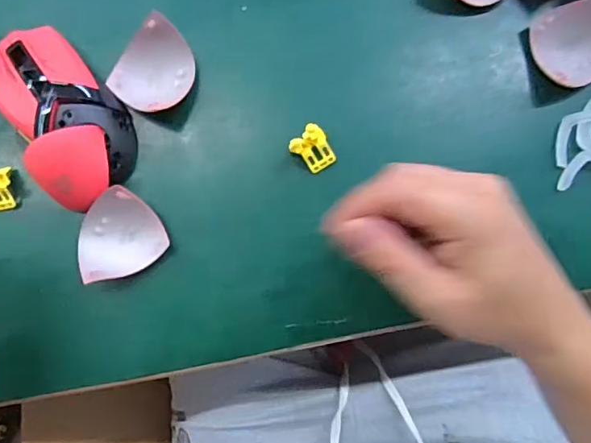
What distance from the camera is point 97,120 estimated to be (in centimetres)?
32.1

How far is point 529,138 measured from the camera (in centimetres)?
36.0

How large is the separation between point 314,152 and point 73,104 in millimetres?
161

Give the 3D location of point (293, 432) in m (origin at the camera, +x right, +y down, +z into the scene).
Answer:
(-0.002, 0.198, 0.449)

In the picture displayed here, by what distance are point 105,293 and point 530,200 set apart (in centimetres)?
30.5

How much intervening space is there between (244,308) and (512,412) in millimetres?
301

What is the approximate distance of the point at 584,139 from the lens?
0.350 metres

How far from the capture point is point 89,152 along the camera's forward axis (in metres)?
0.317

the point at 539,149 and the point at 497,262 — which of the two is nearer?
the point at 497,262

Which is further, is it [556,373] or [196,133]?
[196,133]

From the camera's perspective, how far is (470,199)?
244 mm

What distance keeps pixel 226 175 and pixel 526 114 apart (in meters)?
0.219

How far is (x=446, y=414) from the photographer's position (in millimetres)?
461

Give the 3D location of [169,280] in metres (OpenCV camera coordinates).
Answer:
(-0.089, 0.042, 0.340)

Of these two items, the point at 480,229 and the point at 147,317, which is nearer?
the point at 480,229

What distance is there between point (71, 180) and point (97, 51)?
0.106 metres

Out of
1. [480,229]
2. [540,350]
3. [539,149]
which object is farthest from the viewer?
[539,149]

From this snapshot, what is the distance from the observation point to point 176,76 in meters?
0.346

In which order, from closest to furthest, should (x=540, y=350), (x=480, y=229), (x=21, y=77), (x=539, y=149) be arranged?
(x=480, y=229) → (x=540, y=350) → (x=21, y=77) → (x=539, y=149)

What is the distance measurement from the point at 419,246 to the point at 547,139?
0.560 feet

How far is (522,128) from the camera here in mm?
361

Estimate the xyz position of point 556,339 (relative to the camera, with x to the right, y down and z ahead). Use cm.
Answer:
(14.2, 6.4, 26.9)

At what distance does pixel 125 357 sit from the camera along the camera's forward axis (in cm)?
32.3
